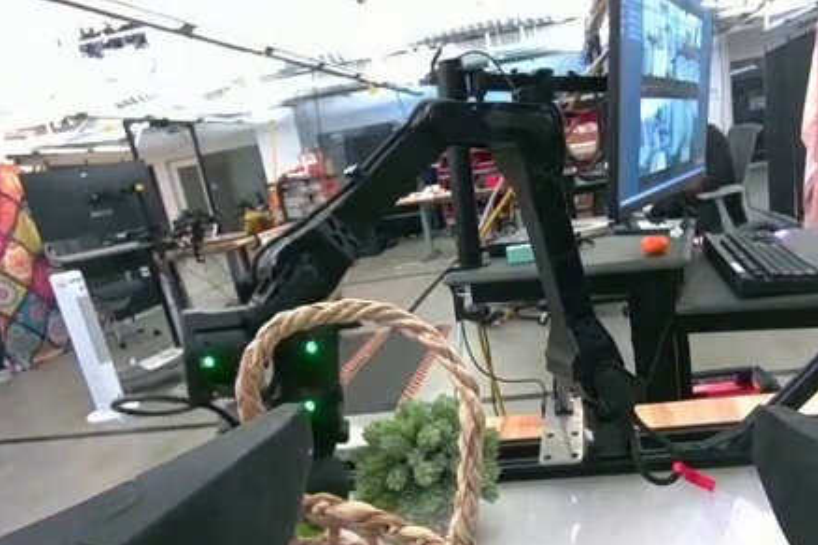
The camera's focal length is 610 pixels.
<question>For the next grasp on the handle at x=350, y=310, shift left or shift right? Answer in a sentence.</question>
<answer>The handle at x=350, y=310 lies to the gripper's left.</answer>
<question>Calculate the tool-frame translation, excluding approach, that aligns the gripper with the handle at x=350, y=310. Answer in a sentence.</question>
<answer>To center the handle at x=350, y=310 on the tool axis, the gripper moves 0.074 m to the left and 0.037 m down.</answer>
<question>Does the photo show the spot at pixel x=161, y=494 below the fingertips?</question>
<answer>Yes.</answer>
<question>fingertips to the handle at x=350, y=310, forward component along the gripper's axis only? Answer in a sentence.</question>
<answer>Counting only the direction the gripper points, the handle at x=350, y=310 is ahead of the jaw tips by 0.178 m.</answer>
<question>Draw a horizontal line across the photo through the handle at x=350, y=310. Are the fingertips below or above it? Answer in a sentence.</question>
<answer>In the photo, the fingertips are below the handle at x=350, y=310.</answer>
